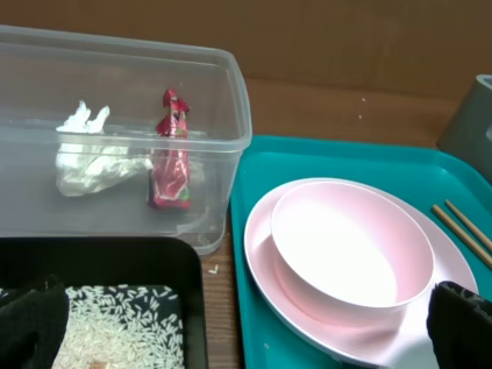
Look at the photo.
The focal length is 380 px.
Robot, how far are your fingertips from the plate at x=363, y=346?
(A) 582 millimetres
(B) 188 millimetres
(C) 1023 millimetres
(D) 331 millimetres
(B)
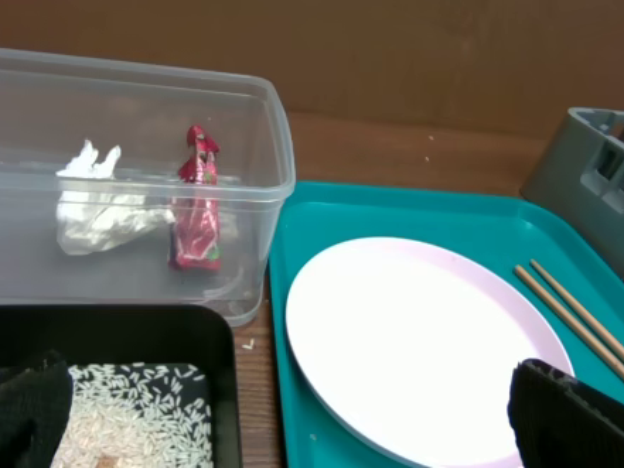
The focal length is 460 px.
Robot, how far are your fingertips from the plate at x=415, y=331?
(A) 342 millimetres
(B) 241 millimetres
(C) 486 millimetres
(B)
